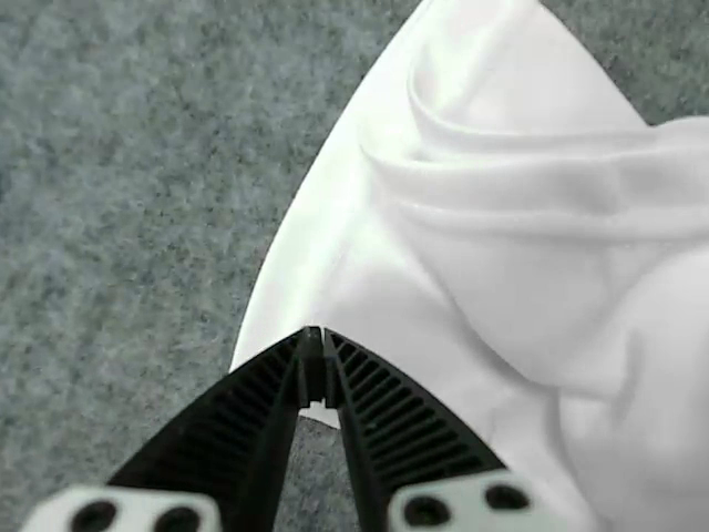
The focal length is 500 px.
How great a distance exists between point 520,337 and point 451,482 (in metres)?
0.071

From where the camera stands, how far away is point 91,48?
0.119 metres

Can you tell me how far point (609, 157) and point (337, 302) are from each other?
7.9cm

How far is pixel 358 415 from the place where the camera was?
0.314 ft

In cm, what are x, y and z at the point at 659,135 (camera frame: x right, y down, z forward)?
(8.2, -3.2, 13.1)

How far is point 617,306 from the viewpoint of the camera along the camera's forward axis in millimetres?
139

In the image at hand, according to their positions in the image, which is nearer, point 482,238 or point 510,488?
point 510,488

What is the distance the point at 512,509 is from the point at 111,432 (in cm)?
10.6

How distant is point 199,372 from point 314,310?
35 mm

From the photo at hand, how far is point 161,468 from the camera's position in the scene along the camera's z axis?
8.2 cm

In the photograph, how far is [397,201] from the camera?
131 mm

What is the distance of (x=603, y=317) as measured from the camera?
139mm

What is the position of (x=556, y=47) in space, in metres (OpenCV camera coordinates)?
(0.056, -0.056, 0.133)

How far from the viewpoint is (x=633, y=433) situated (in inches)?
5.52

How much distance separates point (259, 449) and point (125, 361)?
0.061 m

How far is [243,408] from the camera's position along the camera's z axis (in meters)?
0.097

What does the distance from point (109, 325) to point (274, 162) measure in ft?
0.195

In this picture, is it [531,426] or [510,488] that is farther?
[531,426]

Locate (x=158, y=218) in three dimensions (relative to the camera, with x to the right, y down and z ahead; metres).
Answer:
(-0.046, -0.010, 0.127)

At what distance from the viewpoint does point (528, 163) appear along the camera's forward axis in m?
0.129
